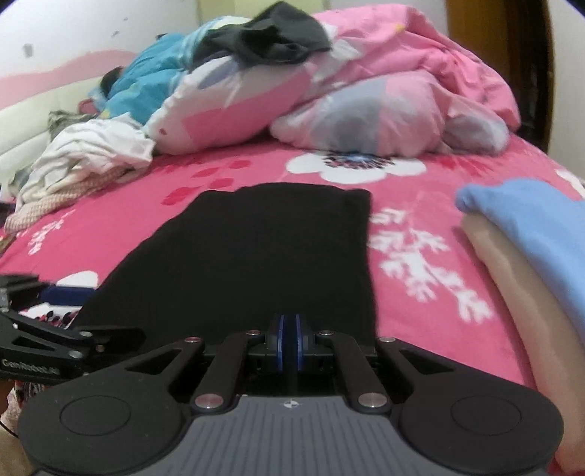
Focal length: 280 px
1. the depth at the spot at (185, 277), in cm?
21.0
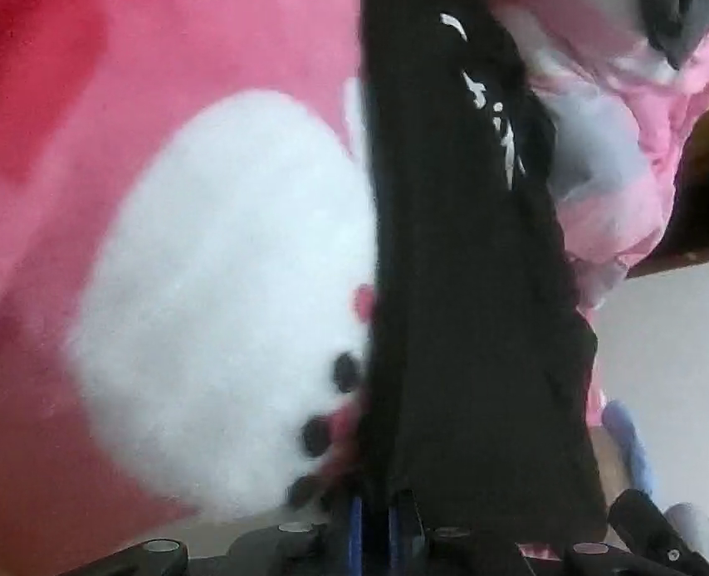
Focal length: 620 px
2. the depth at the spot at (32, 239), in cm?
9.2
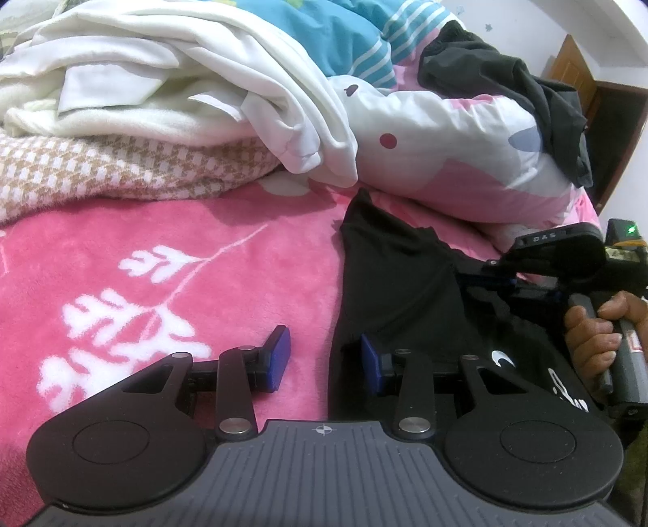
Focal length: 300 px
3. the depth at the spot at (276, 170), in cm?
29.6
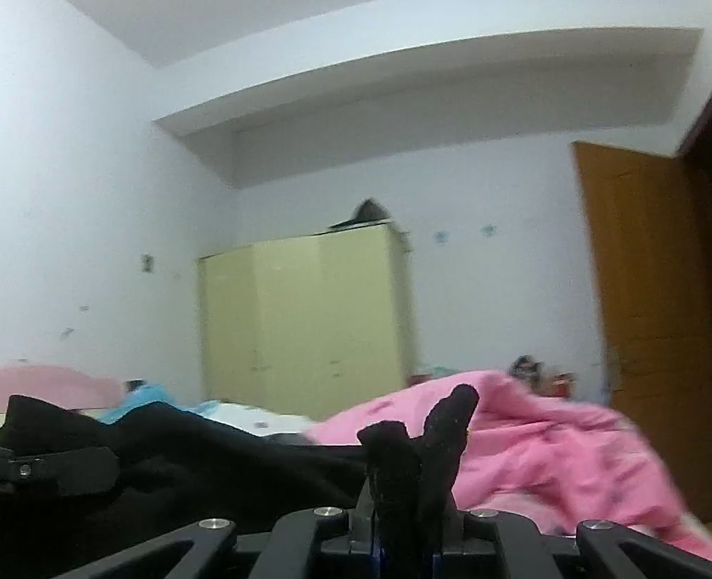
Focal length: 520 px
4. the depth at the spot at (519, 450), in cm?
95.9
